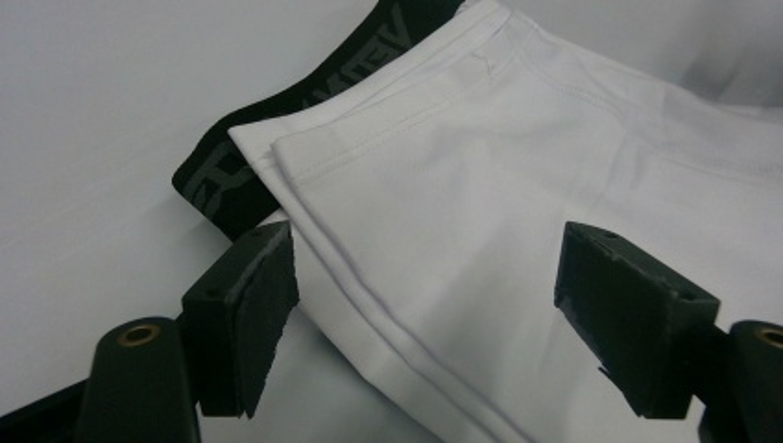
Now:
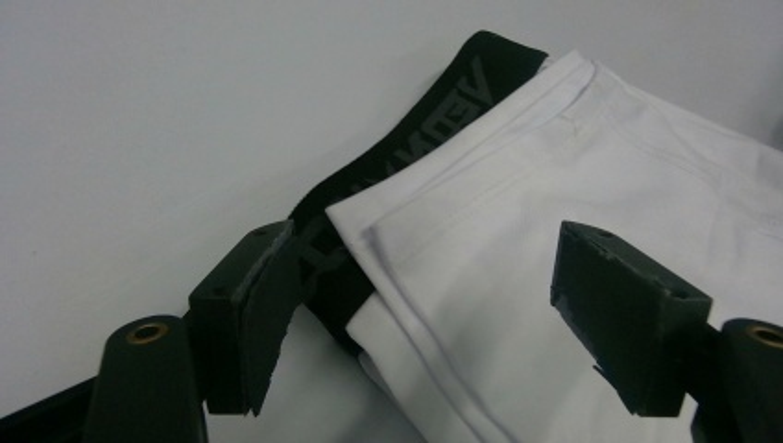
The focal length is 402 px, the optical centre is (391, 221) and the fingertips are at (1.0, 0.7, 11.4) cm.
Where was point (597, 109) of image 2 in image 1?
[511, 50]
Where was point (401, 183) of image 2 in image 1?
[314, 114]
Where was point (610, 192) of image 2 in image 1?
[526, 127]
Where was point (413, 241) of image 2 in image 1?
[320, 162]
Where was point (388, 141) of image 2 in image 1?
[307, 82]
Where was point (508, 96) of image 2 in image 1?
[425, 39]
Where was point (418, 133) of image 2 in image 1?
[337, 75]
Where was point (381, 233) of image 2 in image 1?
[283, 151]
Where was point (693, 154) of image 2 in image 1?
[605, 92]
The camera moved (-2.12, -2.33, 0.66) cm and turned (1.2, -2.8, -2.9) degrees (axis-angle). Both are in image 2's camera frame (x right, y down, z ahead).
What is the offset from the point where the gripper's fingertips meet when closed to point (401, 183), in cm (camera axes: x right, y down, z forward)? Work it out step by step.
Match in image 1: (314, 114)
Lens distortion: small
Without the rotation = (314, 114) rotated by (-1.2, 2.8, 2.9) degrees = (340, 121)
Shift in y = 121 - 183 = -62 px
Pixels from centre = 121 - 221 = -100 px
Depth = (focal length * move down - pixels from centre * move ahead) / shift = (402 * (-2.33) - (-100) * 0.66) / (-62) = (-936.66 - (-66)) / (-62) = -870.66 / (-62) = 14.0 cm
Right of the camera = (x - centre x) * depth / focal length = (401 - 391) * 14.0 / 402 = 0.3 cm
Down from the camera = (y - centre y) * depth / focal length = (183 - 221) * 14.0 / 402 = -1.3 cm
Offset = (right, down, depth) - fingertips = (0.3, -1.3, 14.0) - (1.0, 0.7, 11.4) = (-0.7, -2.0, 2.6) cm
Between the fingers? no
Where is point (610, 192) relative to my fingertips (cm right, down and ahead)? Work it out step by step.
Match in image 1: (526, 127)
Lens distortion: small
Without the rotation = (526, 127) rotated by (-1.2, 2.8, 2.9) degrees = (552, 142)
Shift in x = 552 - 610 = -58 px
Pixels from centre = 552 - 391 = 161 px
Depth = (focal length * move right - pixels from centre * move ahead) / shift = (402 * (-2.12) - 161 * 0.66) / (-58) = (-852.24 - 106.26) / (-58) = -958.5 / (-58) = 16.5 cm
Right of the camera = (x - centre x) * depth / focal length = (610 - 391) * 16.5 / 402 = 9.0 cm
Down from the camera = (y - centre y) * depth / focal length = (192 - 221) * 16.5 / 402 = -1.2 cm
Offset = (right, down, depth) - fingertips = (9.0, -1.2, 16.5) - (1.0, 0.7, 11.4) = (8.0, -1.9, 5.1) cm
Between the fingers? no
